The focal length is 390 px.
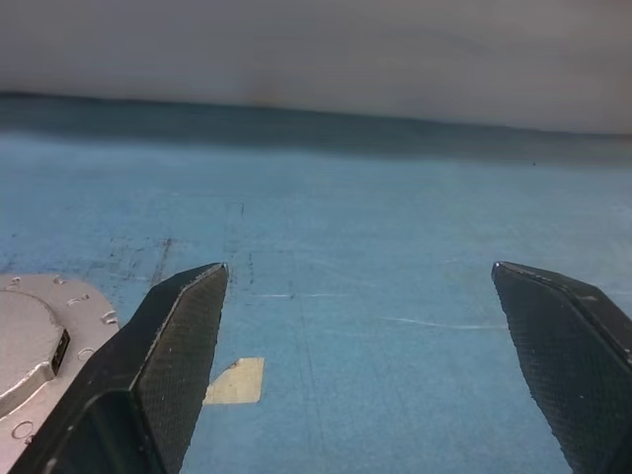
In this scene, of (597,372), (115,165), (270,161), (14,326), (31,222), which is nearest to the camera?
(597,372)

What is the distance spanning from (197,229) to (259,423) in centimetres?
16.3

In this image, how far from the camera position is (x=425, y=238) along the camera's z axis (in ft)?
1.015

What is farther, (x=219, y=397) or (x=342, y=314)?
(x=342, y=314)

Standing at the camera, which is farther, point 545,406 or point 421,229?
point 421,229

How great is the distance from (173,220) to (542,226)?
1.044 feet

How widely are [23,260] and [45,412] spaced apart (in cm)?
15.0

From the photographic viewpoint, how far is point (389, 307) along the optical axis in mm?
237

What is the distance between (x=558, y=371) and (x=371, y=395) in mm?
118

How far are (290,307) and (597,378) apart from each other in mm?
175

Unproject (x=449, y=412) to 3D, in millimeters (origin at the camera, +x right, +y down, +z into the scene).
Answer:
(63, 81, 180)

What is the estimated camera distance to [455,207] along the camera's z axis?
0.361m

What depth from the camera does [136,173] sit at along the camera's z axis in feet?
1.144

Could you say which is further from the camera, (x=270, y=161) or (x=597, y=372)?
(x=270, y=161)

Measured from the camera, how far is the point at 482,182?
417 millimetres

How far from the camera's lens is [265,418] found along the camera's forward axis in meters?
0.169

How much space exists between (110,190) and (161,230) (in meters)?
0.079

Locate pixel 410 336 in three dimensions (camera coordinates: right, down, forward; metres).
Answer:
(0.053, 0.055, 0.219)

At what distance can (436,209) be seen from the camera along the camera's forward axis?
1.159 feet

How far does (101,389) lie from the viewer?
58 millimetres

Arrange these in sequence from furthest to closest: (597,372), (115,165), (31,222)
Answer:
1. (115,165)
2. (31,222)
3. (597,372)

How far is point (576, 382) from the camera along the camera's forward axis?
2.85 inches

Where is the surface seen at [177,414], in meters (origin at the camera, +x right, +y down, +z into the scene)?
(-0.026, 0.033, 0.072)
